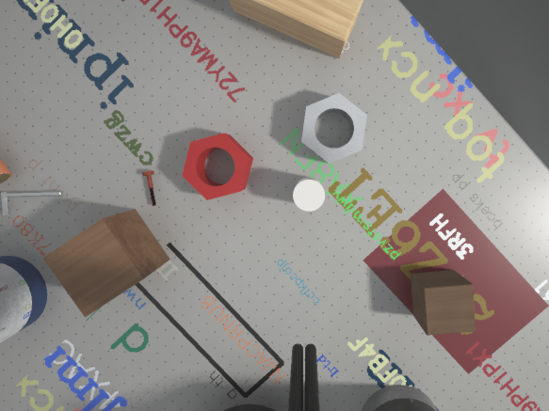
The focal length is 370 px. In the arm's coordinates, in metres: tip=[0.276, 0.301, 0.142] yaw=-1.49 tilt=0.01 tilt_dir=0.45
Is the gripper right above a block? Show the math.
Block: at (106, 260)
Going straight down, the gripper lands at: (305, 285)
Gap right in the image ≈ -0.116 m
Gap up in the image ≈ 0.028 m
Image right, in the arm's axes = (cos(yaw), sin(yaw)) = (cos(-1.49), sin(-1.49)) = (0.081, -0.997)
Image up, in the arm's axes = (-sin(yaw), cos(yaw)) = (0.997, 0.081)
Move = gap right × image right + gap up × image up = -0.116 × (0.081, -0.997) + 0.028 × (0.997, 0.081) = (0.019, 0.118) m
Goal = tip + move = (0.276, 0.301) + (0.019, 0.118) = (0.295, 0.419) m
Length of the move = √(0.019² + 0.118²) = 0.120 m
Lined up (within 0.02 m)? 0.120 ≥ 0.02, so no
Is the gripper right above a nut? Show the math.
Nut: at (199, 163)
Going straight down, the gripper lands at: (305, 285)
Gap right in the image ≈ -0.069 m
Gap up in the image ≈ 0.085 m
Image right, in the arm's axes = (cos(yaw), sin(yaw)) = (cos(-1.49), sin(-1.49)) = (0.081, -0.997)
Image up, in the arm's axes = (-sin(yaw), cos(yaw)) = (0.997, 0.081)
Move = gap right × image right + gap up × image up = -0.069 × (0.081, -0.997) + 0.085 × (0.997, 0.081) = (0.079, 0.076) m
Goal = tip + move = (0.276, 0.301) + (0.079, 0.076) = (0.355, 0.377) m
Length of the move = √(0.079² + 0.076²) = 0.110 m
Lined up (within 0.02 m)? 0.110 ≥ 0.02, so no
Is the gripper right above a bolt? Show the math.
Bolt: at (150, 185)
Going straight down, the gripper lands at: (305, 285)
Gap right in the image ≈ -0.106 m
Gap up in the image ≈ 0.070 m
Image right, in the arm's axes = (cos(yaw), sin(yaw)) = (cos(-1.49), sin(-1.49)) = (0.081, -0.997)
Image up, in the arm's axes = (-sin(yaw), cos(yaw)) = (0.997, 0.081)
Move = gap right × image right + gap up × image up = -0.106 × (0.081, -0.997) + 0.070 × (0.997, 0.081) = (0.061, 0.111) m
Goal = tip + move = (0.276, 0.301) + (0.061, 0.111) = (0.337, 0.412) m
Length of the move = √(0.061² + 0.111²) = 0.127 m
Lined up (within 0.02 m)? 0.127 ≥ 0.02, so no
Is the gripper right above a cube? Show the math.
Cube: at (443, 302)
Going straight down, the gripper lands at: (305, 285)
Gap right in the image ≈ 0.085 m
Gap up in the image ≈ 0.000 m
Image right, in the arm's axes = (cos(yaw), sin(yaw)) = (cos(-1.49), sin(-1.49)) = (0.081, -0.997)
Image up, in the arm's axes = (-sin(yaw), cos(yaw)) = (0.997, 0.081)
Move = gap right × image right + gap up × image up = 0.085 × (0.081, -0.997) + 0.000 × (0.997, 0.081) = (0.007, -0.085) m
Goal = tip + move = (0.276, 0.301) + (0.007, -0.085) = (0.283, 0.216) m
Length of the move = √(0.007² + (-0.085)²) = 0.085 m
Lined up (within 0.02 m)? 0.085 ≥ 0.02, so no
